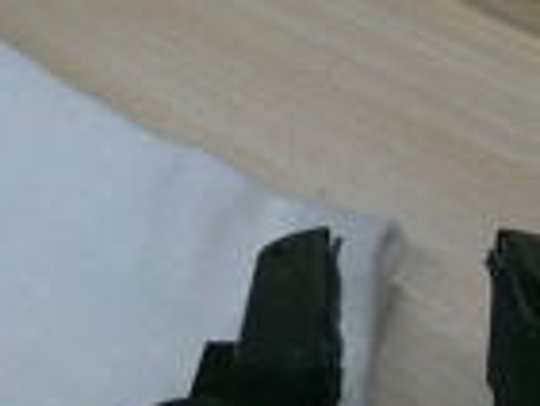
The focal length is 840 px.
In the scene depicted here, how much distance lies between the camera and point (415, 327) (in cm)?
14.4

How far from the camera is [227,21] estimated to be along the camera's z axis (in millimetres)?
189

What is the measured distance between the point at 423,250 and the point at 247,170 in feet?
0.13

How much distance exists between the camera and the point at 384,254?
147mm

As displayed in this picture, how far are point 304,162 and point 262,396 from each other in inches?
3.74

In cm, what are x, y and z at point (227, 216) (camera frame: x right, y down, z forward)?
(-0.7, 0.3, 15.4)

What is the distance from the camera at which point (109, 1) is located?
7.69 inches

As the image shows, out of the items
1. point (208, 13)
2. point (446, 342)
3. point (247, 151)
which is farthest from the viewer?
point (208, 13)

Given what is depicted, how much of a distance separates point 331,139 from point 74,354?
6.4 centimetres

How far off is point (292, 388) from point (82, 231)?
92 millimetres

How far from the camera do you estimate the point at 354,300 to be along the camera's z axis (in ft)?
0.46

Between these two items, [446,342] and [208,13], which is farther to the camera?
[208,13]

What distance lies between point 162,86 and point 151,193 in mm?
31

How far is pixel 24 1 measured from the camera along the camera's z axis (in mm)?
198

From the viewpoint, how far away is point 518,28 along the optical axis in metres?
0.18

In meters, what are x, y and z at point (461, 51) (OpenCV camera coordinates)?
(0.041, -0.032, 0.178)

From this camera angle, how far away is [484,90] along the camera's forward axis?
171 millimetres

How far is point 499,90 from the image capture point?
171 mm

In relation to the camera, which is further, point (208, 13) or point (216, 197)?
point (208, 13)

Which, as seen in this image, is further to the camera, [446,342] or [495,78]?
[495,78]

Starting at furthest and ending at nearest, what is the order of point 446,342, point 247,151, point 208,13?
point 208,13 → point 247,151 → point 446,342

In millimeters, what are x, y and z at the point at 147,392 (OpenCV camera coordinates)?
(-20, 31, 138)

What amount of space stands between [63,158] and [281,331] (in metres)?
0.10
